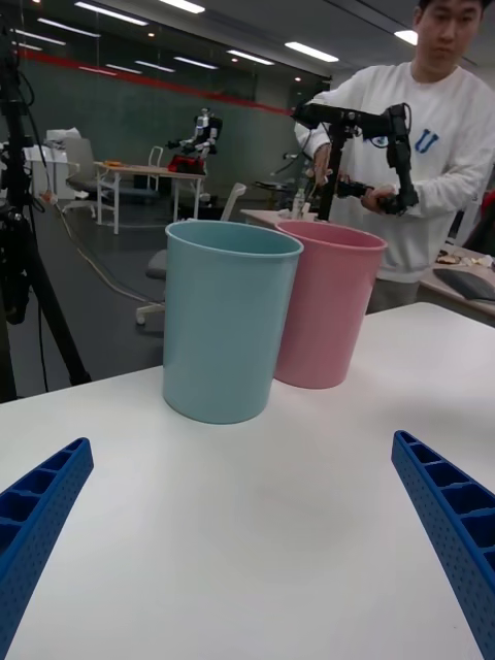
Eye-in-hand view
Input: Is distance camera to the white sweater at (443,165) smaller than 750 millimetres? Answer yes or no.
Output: No
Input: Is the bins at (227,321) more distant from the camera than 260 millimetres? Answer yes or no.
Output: Yes
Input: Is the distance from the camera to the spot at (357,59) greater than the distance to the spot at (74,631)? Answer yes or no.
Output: Yes
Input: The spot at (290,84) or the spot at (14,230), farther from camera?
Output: The spot at (290,84)
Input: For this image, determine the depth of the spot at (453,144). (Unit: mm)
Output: 1008 millimetres
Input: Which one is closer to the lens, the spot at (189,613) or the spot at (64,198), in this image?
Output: The spot at (189,613)
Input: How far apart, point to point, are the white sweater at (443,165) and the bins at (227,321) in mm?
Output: 915 millimetres
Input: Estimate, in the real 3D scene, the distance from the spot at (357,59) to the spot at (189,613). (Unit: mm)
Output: 6026 millimetres
